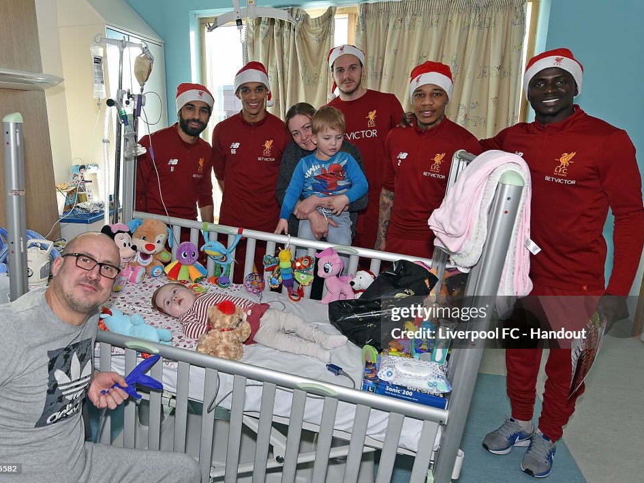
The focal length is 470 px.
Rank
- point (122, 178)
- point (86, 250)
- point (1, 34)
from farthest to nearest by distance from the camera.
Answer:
point (122, 178), point (1, 34), point (86, 250)

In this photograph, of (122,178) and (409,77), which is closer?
(122,178)

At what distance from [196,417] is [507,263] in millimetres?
1497

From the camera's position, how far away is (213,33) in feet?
15.3

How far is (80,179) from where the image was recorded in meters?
3.33

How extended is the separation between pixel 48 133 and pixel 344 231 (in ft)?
5.18

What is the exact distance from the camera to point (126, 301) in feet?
6.90

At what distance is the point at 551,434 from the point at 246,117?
2.26 meters

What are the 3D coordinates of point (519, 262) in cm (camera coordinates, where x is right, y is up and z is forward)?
(56, -6, 133)

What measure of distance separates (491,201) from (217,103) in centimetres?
413

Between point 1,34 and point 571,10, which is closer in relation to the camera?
point 1,34

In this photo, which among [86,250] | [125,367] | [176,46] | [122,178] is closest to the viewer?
[86,250]

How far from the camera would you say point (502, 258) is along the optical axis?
1.21 m

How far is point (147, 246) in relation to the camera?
2.32 metres

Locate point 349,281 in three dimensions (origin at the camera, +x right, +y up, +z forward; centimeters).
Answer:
(12, -18, 216)

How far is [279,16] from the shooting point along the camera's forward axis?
256 cm

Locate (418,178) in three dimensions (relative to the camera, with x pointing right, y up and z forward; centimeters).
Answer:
(47, 31, 231)

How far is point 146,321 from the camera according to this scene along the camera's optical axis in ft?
6.43

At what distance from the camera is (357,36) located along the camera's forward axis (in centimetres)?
407

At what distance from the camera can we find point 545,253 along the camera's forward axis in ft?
6.16

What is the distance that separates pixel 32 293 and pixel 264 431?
79 cm

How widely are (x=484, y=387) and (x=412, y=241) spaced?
1.00m

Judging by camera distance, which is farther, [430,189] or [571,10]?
[571,10]
